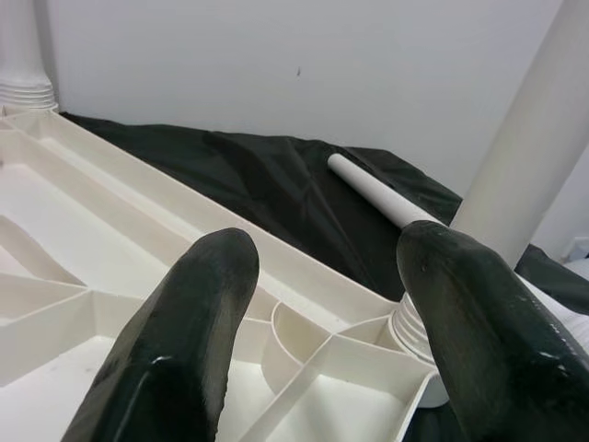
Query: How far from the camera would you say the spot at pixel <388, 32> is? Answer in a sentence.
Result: I'd say 50.8 cm.
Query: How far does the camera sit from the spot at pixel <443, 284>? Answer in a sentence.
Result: The depth is 7.7 cm.
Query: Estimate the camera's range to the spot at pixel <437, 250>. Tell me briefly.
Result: Roughly 8.3 cm.
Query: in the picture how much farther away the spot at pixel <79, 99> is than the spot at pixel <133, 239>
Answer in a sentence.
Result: It's 15.3 cm farther away.
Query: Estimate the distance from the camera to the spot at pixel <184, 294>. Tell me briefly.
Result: Somewhere near 6.6 cm.
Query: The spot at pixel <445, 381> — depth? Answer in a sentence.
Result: That's 7.6 cm.
